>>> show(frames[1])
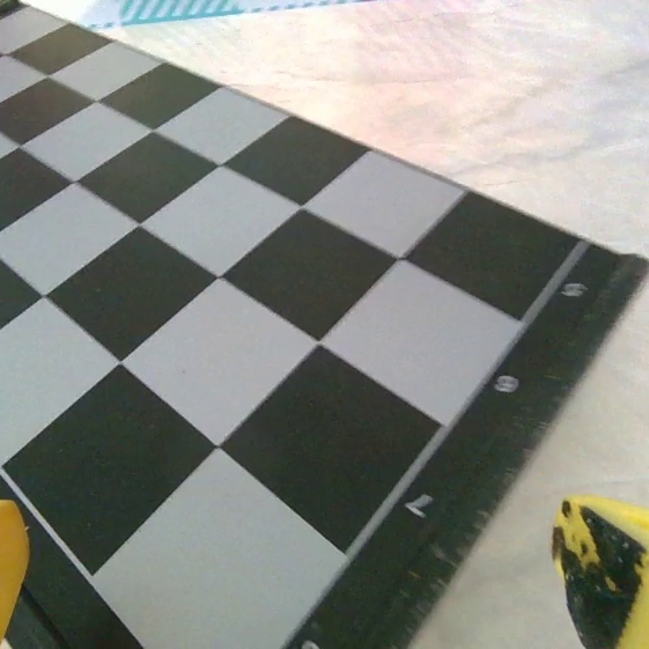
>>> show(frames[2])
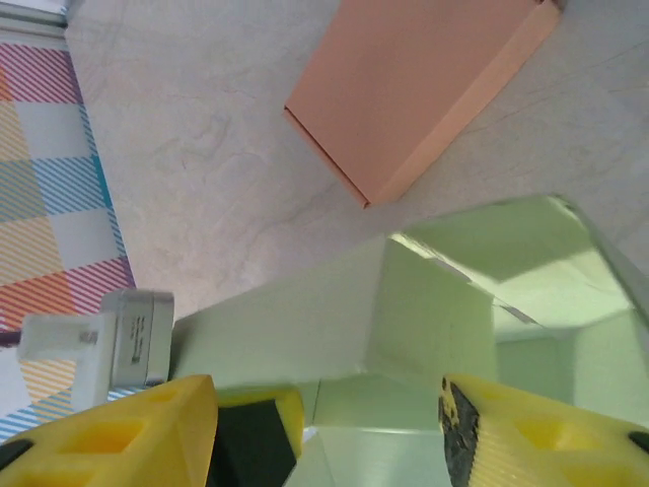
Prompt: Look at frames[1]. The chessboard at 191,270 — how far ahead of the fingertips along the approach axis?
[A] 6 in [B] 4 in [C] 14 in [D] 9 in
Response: B

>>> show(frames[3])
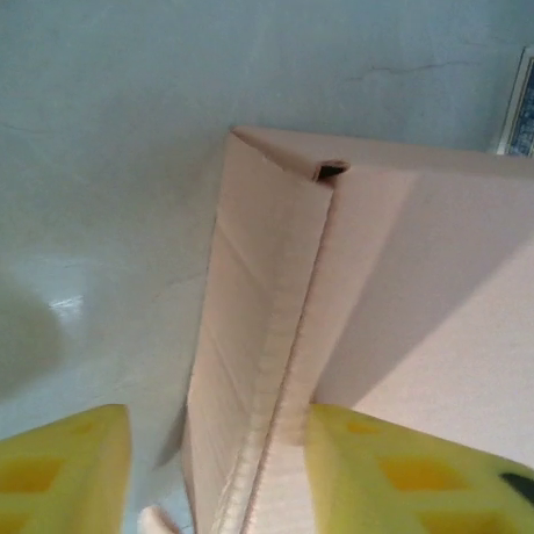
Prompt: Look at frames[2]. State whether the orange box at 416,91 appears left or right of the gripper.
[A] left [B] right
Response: B

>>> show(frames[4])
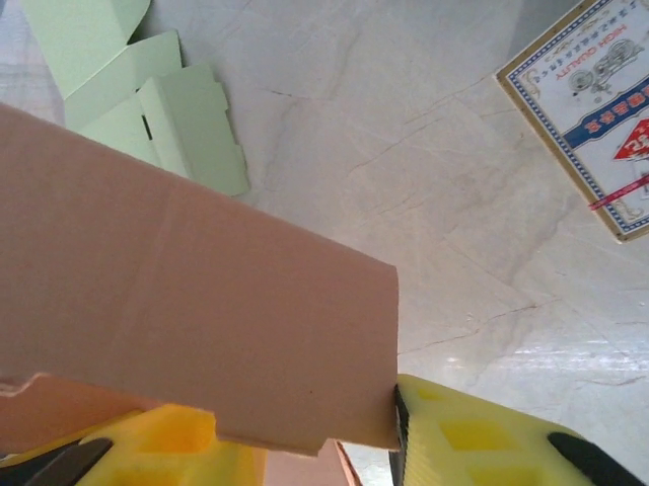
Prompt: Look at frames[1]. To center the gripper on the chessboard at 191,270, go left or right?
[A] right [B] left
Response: B

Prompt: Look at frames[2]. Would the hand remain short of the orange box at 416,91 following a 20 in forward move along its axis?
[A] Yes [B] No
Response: B

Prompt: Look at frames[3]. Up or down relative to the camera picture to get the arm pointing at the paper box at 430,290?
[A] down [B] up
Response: B

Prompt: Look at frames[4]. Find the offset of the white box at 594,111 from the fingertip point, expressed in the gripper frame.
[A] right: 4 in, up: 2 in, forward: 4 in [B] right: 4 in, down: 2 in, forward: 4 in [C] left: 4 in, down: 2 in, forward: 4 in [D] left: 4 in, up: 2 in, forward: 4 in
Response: A

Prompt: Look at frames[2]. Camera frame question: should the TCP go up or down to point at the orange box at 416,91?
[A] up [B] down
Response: A

